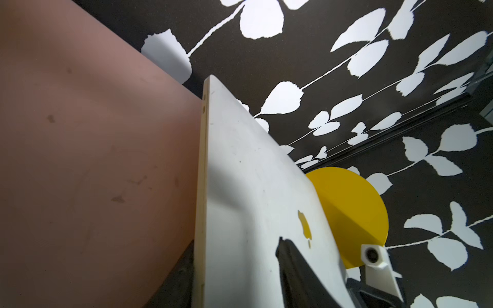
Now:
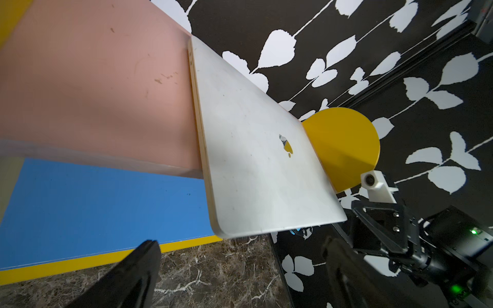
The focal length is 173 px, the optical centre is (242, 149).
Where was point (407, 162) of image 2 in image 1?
[405, 226]
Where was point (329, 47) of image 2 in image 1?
[336, 102]
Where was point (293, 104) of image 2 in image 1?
[291, 148]
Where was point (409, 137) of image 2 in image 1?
[408, 199]
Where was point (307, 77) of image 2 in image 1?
[310, 126]
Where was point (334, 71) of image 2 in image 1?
[337, 124]
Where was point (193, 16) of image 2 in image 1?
[196, 58]
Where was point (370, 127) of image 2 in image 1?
[377, 199]
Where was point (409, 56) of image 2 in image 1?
[409, 117]
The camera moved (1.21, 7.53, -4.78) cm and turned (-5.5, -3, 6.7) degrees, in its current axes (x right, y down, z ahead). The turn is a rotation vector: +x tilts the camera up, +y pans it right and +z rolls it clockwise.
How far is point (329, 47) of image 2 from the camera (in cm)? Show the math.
In image 1: (336, 102)
Lens distortion: small, but non-square pixels can throw off triangulation
Depth ≈ 47.8 cm
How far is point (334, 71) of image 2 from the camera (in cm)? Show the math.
In image 1: (337, 124)
Lens distortion: small, but non-square pixels can throw off triangulation
Depth ≈ 56.9 cm
